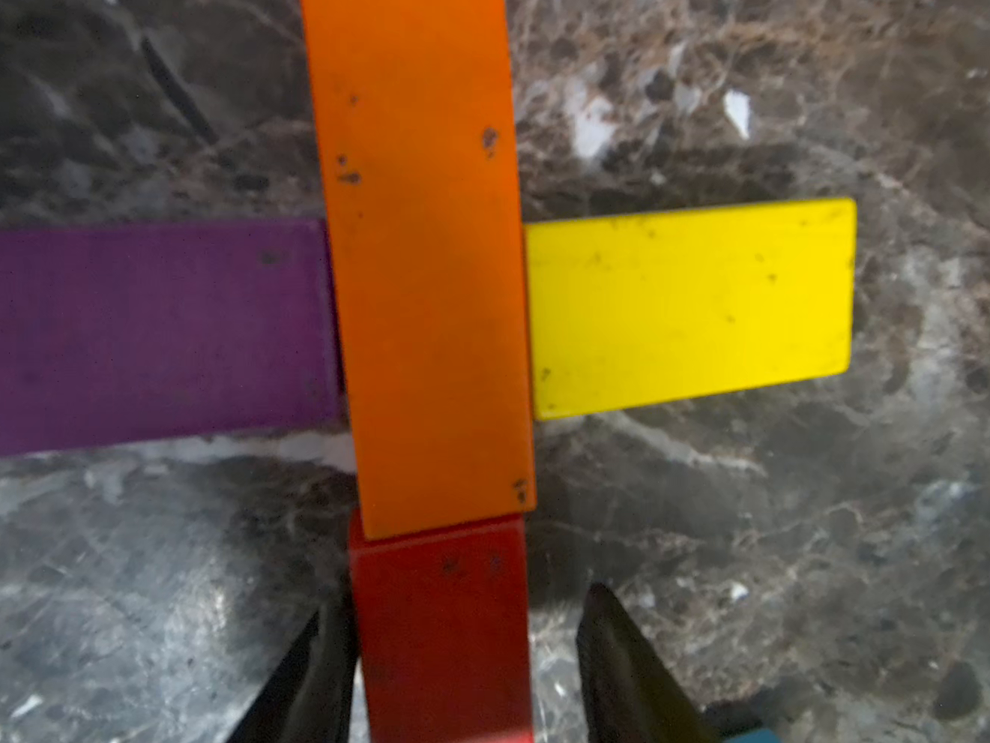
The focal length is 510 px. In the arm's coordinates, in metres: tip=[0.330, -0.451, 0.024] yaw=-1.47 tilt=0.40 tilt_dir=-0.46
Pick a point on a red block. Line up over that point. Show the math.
Red block: pixel (441, 634)
Spot straight below the gripper: (460, 607)
Error right in the picture ≈ -0.006 m
Error up in the picture ≈ 0.004 m
Picture right, in the arm's axes = (cos(yaw), sin(yaw)) = (cos(-1.47), sin(-1.47)) = (0.101, -0.995)
Picture up, in the arm's axes = (-sin(yaw), cos(yaw)) = (0.995, 0.101)
Move = error right * picture right + error up * picture up = -0.006 * (0.101, -0.995) + 0.004 * (0.995, 0.101) = (0.003, 0.006) m
Target = tip + move = (0.330, -0.451) + (0.003, 0.006) = (0.333, -0.445) m
Distance to move = sqrt(0.003^2 + 0.006^2) = 0.007 m
Lined up before moving (within 0.02 m)? 0.007 < 0.02, so yes
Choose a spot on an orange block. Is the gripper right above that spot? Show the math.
Orange block: pixel (414, 196)
Spot straight below the gripper: (460, 607)
Error right in the picture ≈ -0.009 m
Error up in the picture ≈ 0.070 m
Picture right, in the arm's axes = (cos(yaw), sin(yaw)) = (cos(-1.47), sin(-1.47)) = (0.101, -0.995)
Picture up, in the arm's axes = (-sin(yaw), cos(yaw)) = (0.995, 0.101)
Move = error right * picture right + error up * picture up = -0.009 * (0.101, -0.995) + 0.070 * (0.995, 0.101) = (0.069, 0.016) m
Target = tip + move = (0.330, -0.451) + (0.069, 0.016) = (0.399, -0.435) m
Distance to move = sqrt(0.069^2 + 0.016^2) = 0.071 m
Lined up (within 0.02 m)? 0.071 >= 0.02, so no
